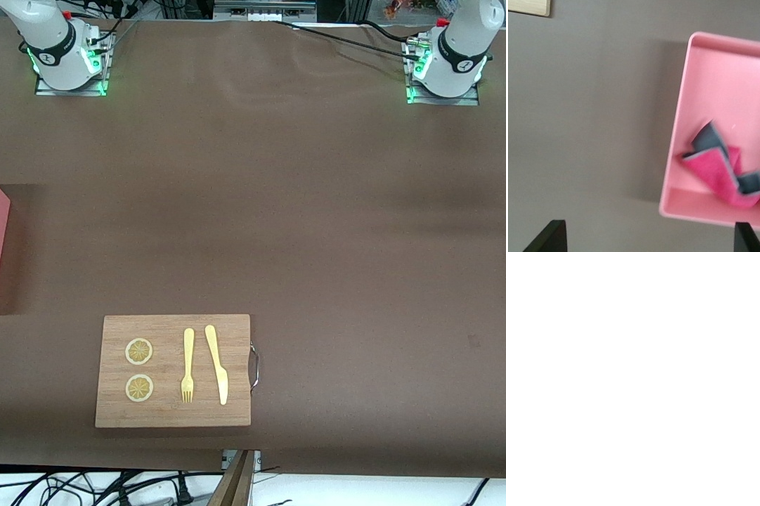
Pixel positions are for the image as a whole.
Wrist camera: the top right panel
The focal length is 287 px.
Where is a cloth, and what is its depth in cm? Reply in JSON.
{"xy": [718, 171], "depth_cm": 55.5}
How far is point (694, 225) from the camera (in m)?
0.631
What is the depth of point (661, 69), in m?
0.555
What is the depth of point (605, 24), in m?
0.536
